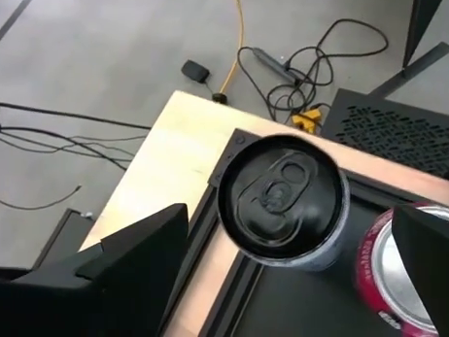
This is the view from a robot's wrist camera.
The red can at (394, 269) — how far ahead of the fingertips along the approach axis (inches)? Approximately 1.4 inches
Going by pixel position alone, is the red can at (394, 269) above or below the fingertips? Below
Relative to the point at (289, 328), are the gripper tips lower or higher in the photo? Higher
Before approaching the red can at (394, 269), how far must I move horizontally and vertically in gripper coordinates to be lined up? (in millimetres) 56 millimetres to the right, 48 millimetres down
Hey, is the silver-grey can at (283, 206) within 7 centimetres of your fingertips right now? Yes
